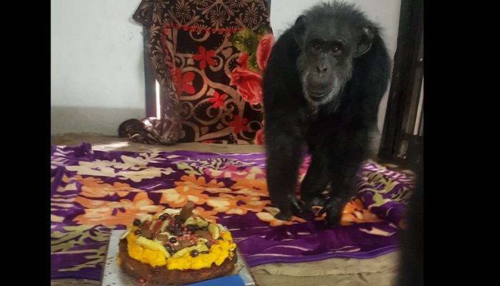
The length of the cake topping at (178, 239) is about 0.27 m.
